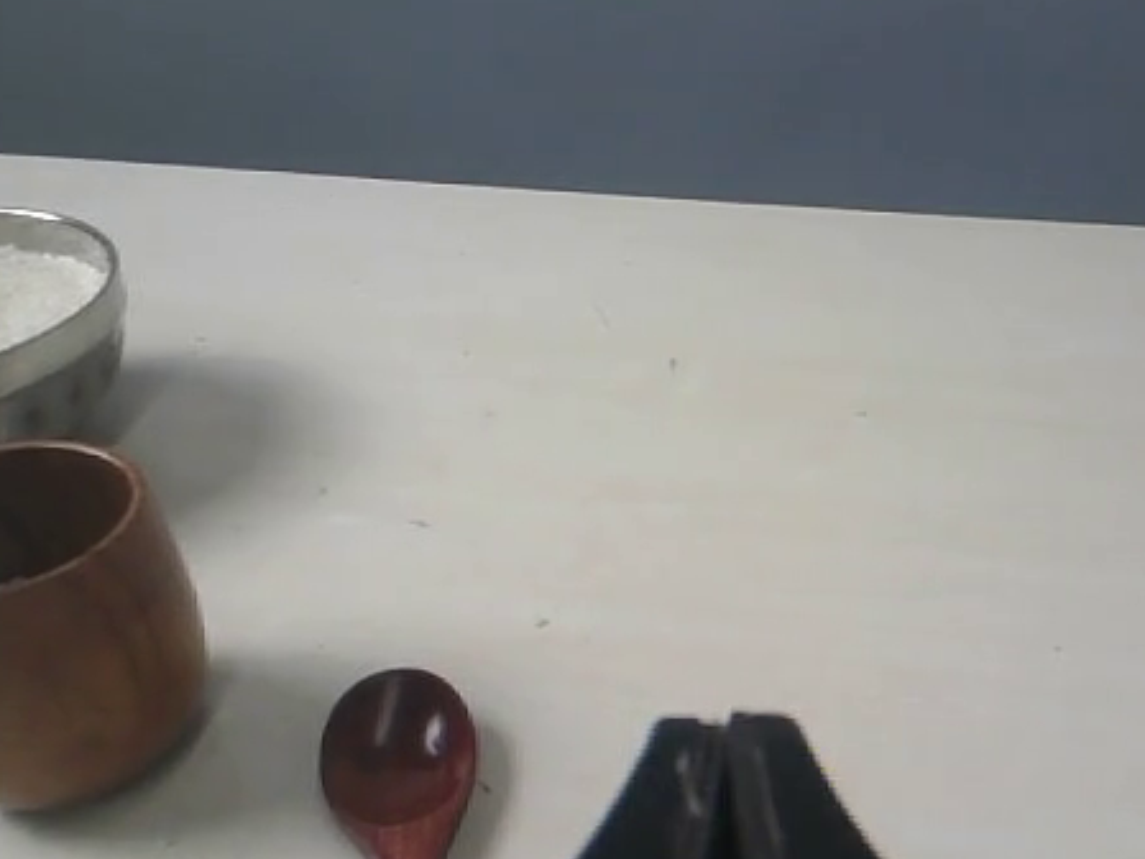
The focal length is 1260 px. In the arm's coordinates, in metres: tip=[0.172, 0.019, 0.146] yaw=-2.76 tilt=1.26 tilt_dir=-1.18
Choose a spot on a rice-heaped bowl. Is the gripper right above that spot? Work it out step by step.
Rice-heaped bowl: at (52, 384)
Going straight down, the gripper lands: below the picture
Offset right in the picture ≈ -0.224 m
Offset up in the picture ≈ 0.279 m
Picture right, in the arm's axes = (cos(yaw), sin(yaw)) = (cos(-2.76), sin(-2.76)) = (-0.928, -0.372)
Picture up, in the arm's axes = (-sin(yaw), cos(yaw)) = (0.372, -0.928)
Move = offset right * picture right + offset up * picture up = -0.224 * (-0.928, -0.372) + 0.279 * (0.372, -0.928) = (0.312, -0.176) m
Goal = tip + move = (0.172, 0.019) + (0.312, -0.176) = (0.484, -0.157) m
Distance to move = sqrt(0.312^2 + (-0.176)^2) = 0.358 m
Lined up (within 0.02 m)? 0.358 >= 0.02, so no
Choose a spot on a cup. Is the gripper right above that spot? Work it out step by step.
Cup: at (37, 637)
Going straight down, the gripper lands: below the picture
Offset right in the picture ≈ -0.160 m
Offset up in the picture ≈ 0.135 m
Picture right, in the arm's axes = (cos(yaw), sin(yaw)) = (cos(-2.76), sin(-2.76)) = (-0.928, -0.372)
Picture up, in the arm's axes = (-sin(yaw), cos(yaw)) = (0.372, -0.928)
Move = offset right * picture right + offset up * picture up = -0.160 * (-0.928, -0.372) + 0.135 * (0.372, -0.928) = (0.199, -0.066) m
Goal = tip + move = (0.172, 0.019) + (0.199, -0.066) = (0.371, -0.047) m
Distance to move = sqrt(0.199^2 + (-0.066)^2) = 0.210 m
Lined up (within 0.02 m)? 0.210 >= 0.02, so no
